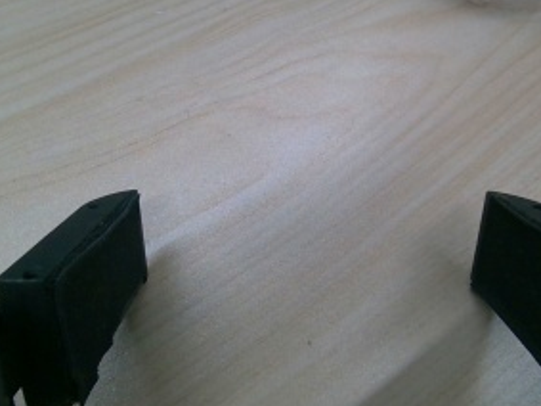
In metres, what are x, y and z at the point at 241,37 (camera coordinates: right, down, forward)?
(-0.010, -0.056, 0.140)

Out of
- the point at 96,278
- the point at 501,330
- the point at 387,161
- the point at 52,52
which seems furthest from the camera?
the point at 52,52

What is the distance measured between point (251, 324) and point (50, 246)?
4.8 centimetres

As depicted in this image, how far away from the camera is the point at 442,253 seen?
4.12 inches

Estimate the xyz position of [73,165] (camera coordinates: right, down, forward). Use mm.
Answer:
(-56, -11, 117)

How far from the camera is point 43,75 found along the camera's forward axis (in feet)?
0.44

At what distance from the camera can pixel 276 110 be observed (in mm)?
125

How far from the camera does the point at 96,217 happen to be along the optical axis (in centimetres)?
7.7

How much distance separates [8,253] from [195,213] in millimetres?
48

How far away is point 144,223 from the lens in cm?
10.9

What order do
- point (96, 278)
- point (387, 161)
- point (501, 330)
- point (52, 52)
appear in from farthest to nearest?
1. point (52, 52)
2. point (387, 161)
3. point (501, 330)
4. point (96, 278)

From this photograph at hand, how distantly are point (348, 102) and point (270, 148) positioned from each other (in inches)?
1.16

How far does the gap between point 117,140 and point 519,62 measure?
130mm

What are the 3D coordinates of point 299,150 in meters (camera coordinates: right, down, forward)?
(0.008, -0.015, 0.119)

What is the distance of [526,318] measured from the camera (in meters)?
0.08

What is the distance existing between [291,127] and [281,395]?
2.82 inches

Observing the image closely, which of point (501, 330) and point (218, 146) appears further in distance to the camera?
point (218, 146)

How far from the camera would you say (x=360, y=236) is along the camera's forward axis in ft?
0.35

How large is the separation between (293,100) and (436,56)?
0.05 metres

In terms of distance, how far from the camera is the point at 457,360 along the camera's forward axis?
0.306 ft

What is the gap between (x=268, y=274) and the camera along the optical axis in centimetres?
10.3

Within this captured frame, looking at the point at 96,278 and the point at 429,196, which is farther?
the point at 429,196
